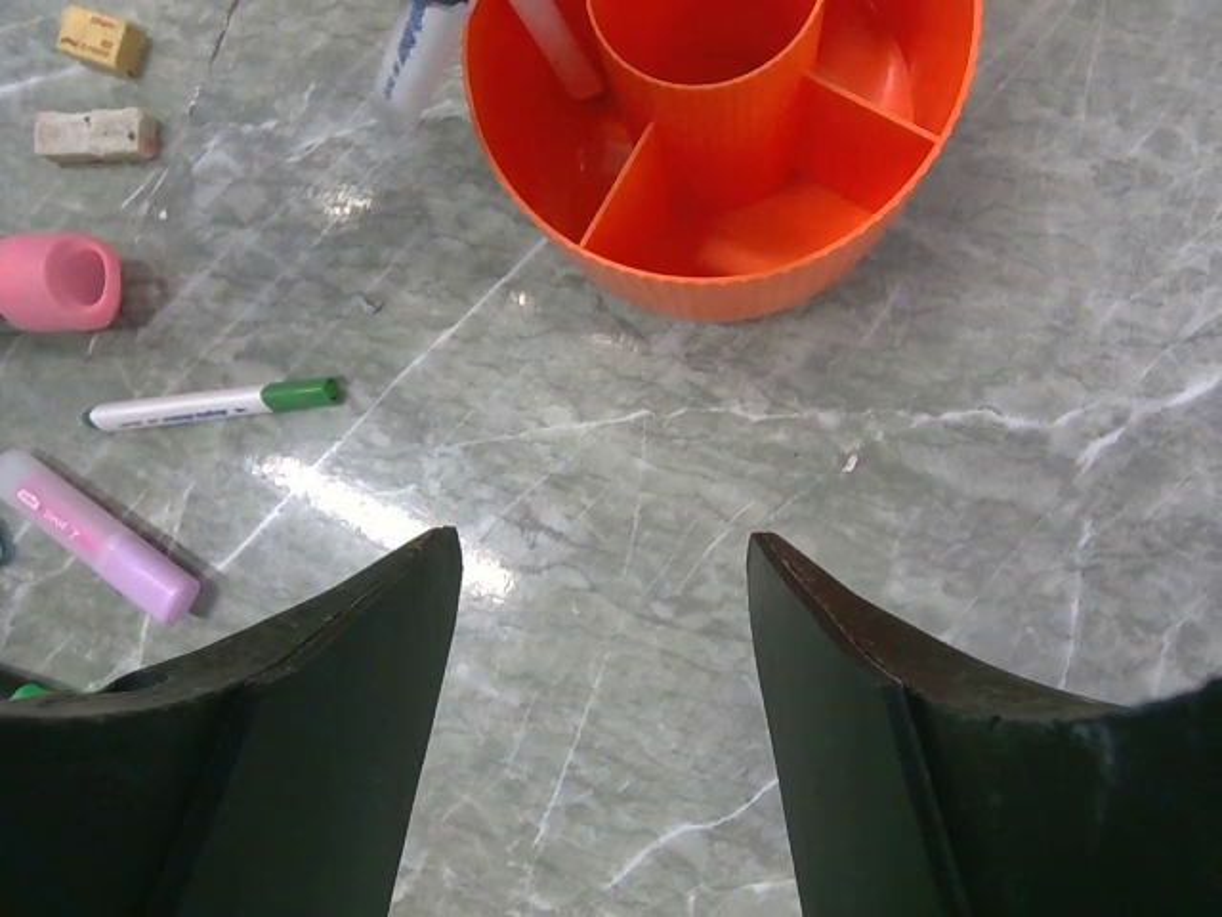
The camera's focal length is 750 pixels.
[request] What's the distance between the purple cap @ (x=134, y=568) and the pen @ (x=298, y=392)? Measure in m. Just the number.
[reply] 0.107
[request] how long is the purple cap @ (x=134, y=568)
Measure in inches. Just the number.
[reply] 1.8
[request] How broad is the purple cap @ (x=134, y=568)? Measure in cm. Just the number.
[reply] 2.3
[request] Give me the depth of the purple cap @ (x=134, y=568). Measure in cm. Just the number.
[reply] 32.6
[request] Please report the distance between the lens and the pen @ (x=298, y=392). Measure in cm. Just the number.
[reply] 32.3
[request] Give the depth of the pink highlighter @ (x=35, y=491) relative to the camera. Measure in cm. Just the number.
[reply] 33.8
